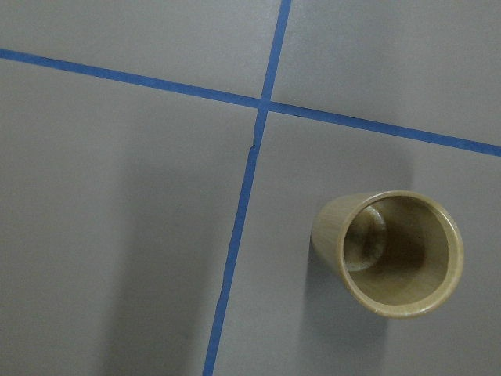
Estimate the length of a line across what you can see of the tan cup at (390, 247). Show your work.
True size ≈ 9.1 cm
Edge pixels: (346, 287), (439, 205)
Size in pixels = √((439 − 346)² + (287 − 205)²) = 124 px
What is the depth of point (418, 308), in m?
0.25
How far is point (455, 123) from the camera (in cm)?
36.5
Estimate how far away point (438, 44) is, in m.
0.37
